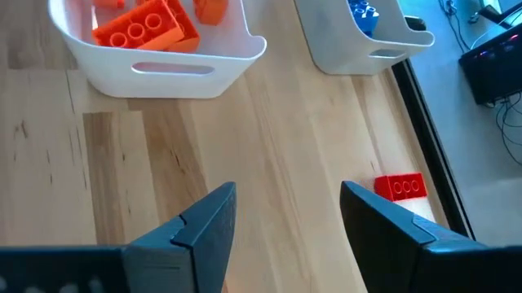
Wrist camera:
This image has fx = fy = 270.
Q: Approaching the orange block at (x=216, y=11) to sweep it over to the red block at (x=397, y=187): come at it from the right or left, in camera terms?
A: left
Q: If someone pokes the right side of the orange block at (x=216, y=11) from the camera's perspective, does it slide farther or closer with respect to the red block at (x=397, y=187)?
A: farther
